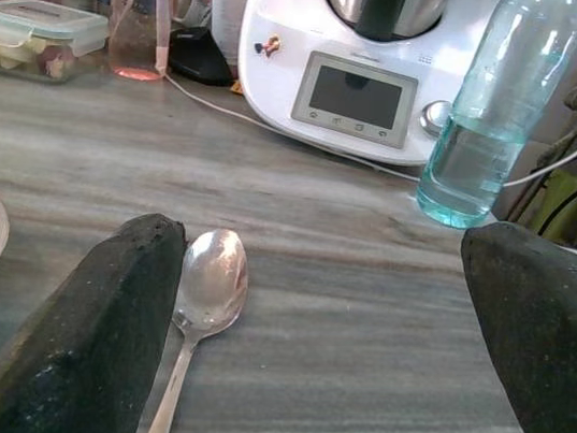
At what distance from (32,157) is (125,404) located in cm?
31.3

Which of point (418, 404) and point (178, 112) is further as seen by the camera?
point (178, 112)

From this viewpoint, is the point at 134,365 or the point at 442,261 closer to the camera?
the point at 134,365

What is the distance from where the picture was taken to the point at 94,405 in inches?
2.36

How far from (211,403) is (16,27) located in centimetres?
44.5

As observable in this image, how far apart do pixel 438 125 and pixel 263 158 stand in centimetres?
18.7

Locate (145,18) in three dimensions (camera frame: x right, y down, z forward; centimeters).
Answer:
(-18.3, -25.4, 55.1)

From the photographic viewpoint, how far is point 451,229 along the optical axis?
388 mm

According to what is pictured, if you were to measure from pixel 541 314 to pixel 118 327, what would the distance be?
0.07 metres

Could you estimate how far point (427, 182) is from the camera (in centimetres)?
40.0

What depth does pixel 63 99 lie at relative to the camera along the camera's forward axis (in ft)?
1.44

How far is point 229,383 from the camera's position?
18.8 cm

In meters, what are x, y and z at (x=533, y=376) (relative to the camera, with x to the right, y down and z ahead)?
(0.041, 0.027, 0.073)

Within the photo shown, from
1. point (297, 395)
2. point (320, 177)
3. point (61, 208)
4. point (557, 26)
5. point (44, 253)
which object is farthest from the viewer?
point (320, 177)

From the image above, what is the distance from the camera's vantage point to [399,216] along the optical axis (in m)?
0.38

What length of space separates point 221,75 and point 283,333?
0.48 m

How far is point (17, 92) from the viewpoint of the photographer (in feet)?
1.39

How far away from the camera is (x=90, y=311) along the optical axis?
62 mm

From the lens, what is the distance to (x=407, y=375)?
21.7 cm

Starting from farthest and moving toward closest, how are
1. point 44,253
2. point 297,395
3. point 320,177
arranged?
point 320,177 > point 44,253 > point 297,395

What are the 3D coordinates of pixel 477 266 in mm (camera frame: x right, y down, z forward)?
(42, 11, 96)

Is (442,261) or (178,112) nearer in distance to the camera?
(442,261)
